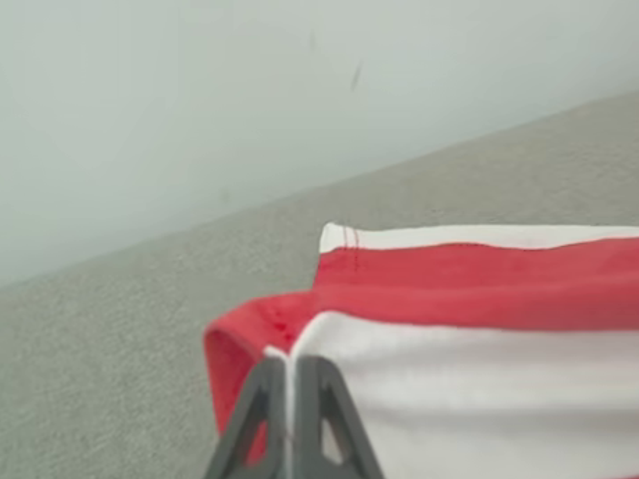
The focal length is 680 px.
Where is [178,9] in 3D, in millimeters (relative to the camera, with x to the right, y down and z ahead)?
(-99, -159, 501)

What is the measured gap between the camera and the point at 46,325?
1.005 ft

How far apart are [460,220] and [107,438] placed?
202mm

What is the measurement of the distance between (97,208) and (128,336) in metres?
0.264

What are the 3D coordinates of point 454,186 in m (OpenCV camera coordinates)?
(0.074, -0.027, 0.384)

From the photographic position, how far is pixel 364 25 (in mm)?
561

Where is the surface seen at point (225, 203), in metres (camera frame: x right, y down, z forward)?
(-0.077, -0.028, 0.568)

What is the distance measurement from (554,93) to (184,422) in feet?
1.758

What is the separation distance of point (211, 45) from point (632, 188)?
31.0 centimetres

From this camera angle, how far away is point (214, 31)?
0.516 metres

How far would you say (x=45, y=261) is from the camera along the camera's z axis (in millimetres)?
524

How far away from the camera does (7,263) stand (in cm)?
51.4

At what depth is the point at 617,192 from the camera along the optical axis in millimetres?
350

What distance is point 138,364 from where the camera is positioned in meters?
0.270

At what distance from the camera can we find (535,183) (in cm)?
37.2

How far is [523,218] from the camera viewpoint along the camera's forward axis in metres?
0.340
